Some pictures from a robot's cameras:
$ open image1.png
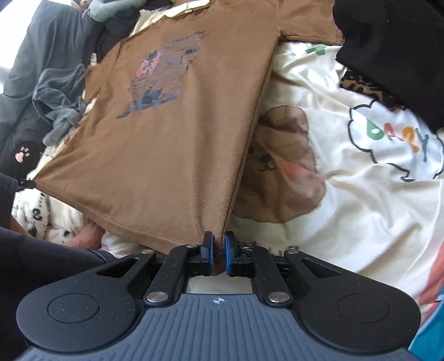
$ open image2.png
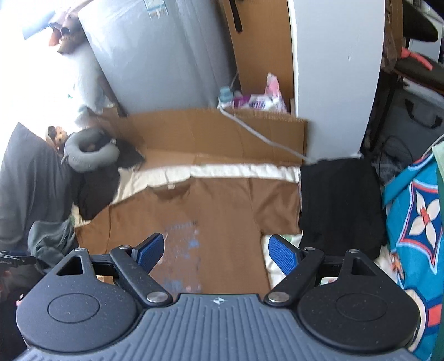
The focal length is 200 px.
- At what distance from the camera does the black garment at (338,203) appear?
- Around 503 mm.
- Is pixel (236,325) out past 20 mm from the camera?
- Yep.
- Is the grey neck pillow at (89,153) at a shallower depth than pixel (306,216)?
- Nope.
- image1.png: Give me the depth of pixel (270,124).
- Around 293 mm.
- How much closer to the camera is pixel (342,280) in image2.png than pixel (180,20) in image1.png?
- 416 mm.
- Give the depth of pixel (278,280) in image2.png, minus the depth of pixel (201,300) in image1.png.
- 461 mm.
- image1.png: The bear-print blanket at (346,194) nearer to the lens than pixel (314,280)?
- Nope.
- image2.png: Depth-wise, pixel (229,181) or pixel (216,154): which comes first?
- Pixel (229,181).
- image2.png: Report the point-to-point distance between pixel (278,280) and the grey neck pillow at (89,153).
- Around 878 mm.
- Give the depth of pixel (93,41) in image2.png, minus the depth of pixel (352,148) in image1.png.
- 314 mm.
